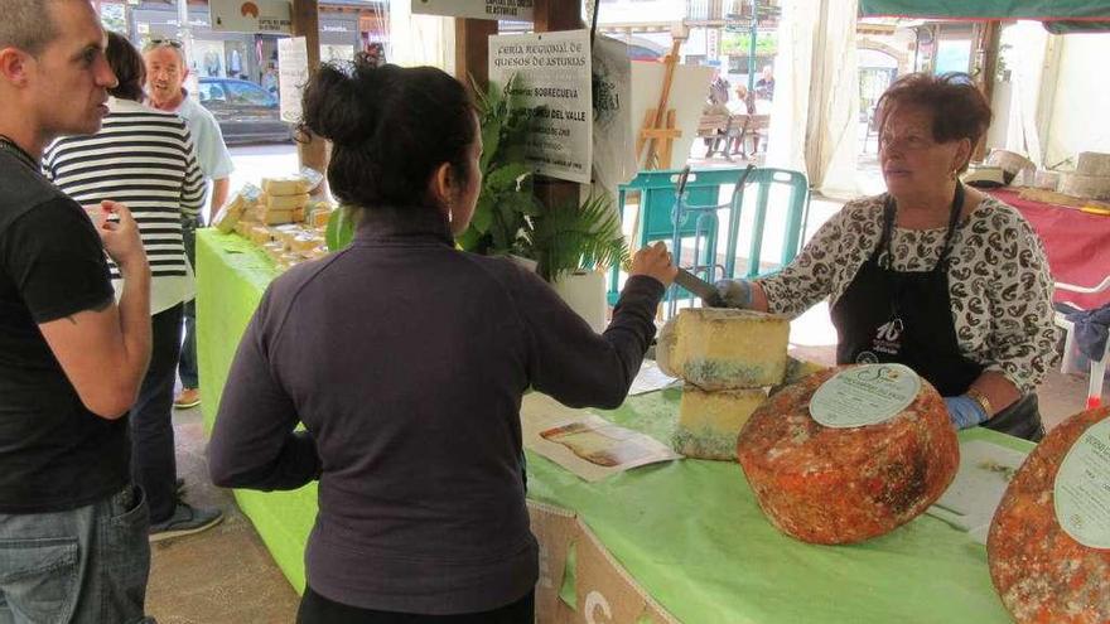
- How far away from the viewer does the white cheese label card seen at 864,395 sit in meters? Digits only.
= 2.03
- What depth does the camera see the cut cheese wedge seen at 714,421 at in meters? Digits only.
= 2.27
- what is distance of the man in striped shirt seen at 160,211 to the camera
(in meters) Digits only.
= 3.40
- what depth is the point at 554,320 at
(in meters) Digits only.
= 1.91
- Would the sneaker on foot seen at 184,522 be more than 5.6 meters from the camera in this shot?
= no
